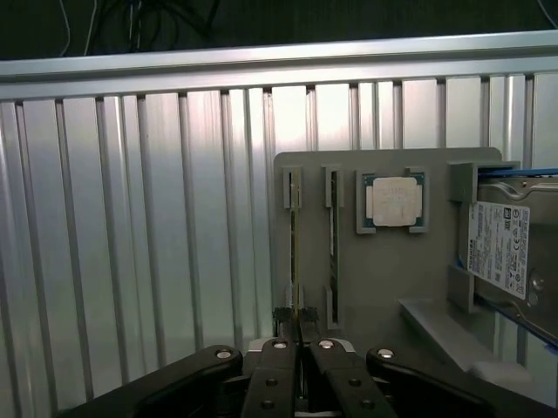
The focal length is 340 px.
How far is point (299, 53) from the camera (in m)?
0.31
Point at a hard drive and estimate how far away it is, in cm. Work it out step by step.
Location: (500, 247)
Endpoints: (507, 177), (507, 316)
Size in the image = 316 - 177 = 139 px
True size ~ 10.1 cm
Depth = focal length * true size / size in the image = 340 * 10.1 / 139 = 24.7 cm
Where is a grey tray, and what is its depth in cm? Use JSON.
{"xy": [392, 279], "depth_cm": 32.1}
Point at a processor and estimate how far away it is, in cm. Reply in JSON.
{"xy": [392, 201], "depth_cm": 30.1}
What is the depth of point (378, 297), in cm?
32.3
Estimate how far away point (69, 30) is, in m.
1.18
